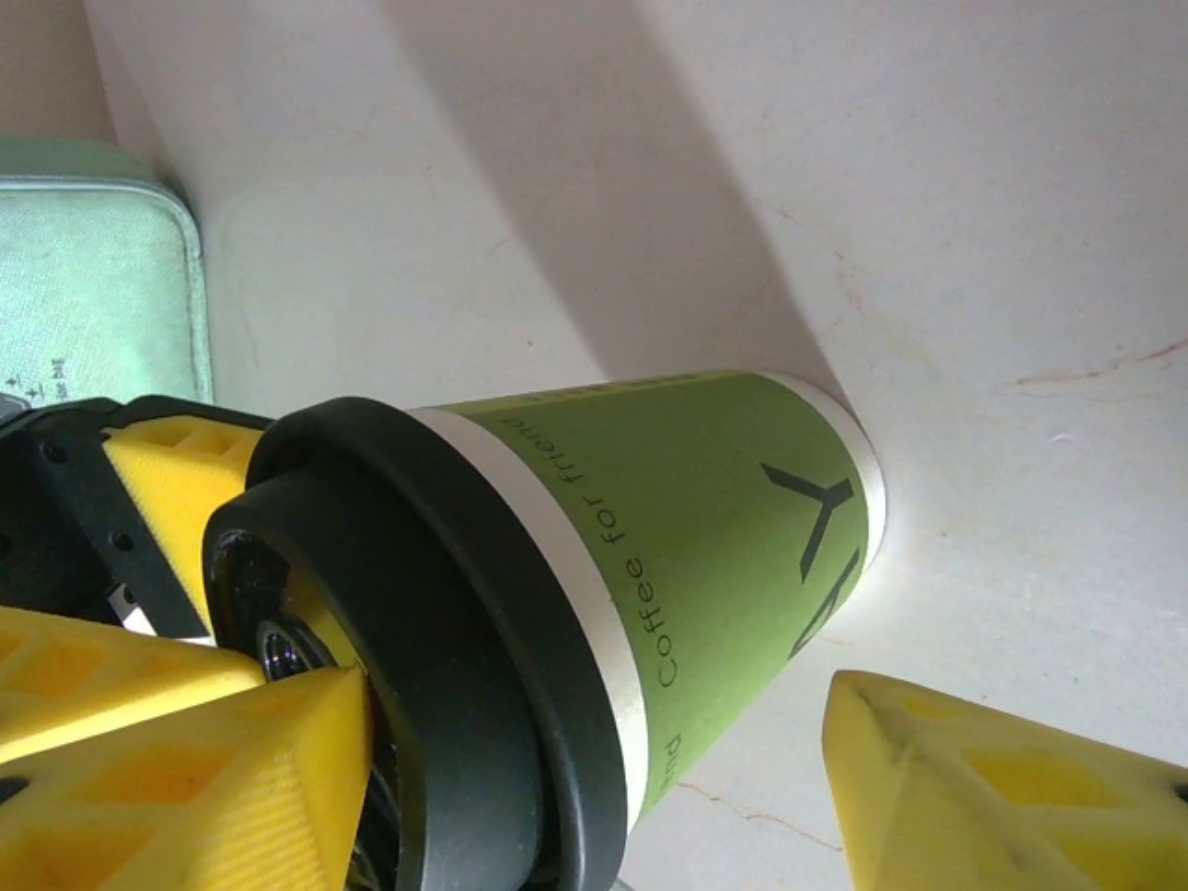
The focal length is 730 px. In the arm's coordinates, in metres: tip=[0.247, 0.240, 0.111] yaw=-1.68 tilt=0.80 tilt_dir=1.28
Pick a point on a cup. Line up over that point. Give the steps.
Cup: at (724, 503)
Going straight down, the gripper lands at: (600, 706)
Gap right in the image: about -0.009 m (as if seen from straight overhead; perspective puts the point's pixel right of the landing spot)
Gap up in the image: about 0.015 m
Image right, in the arm's axes = (cos(yaw), sin(yaw)) = (cos(-1.68), sin(-1.68)) = (-0.109, -0.994)
Image up, in the arm's axes = (-sin(yaw), cos(yaw)) = (0.994, -0.109)
Move = gap right * image right + gap up * image up = -0.009 * (-0.109, -0.994) + 0.015 * (0.994, -0.109) = (0.016, 0.007) m
Target = tip + move = (0.247, 0.240) + (0.016, 0.007) = (0.263, 0.247) m
Distance to move = sqrt(0.016^2 + 0.007^2) = 0.017 m
Lined up before the move (within 0.02 m)? 0.017 < 0.02, so yes
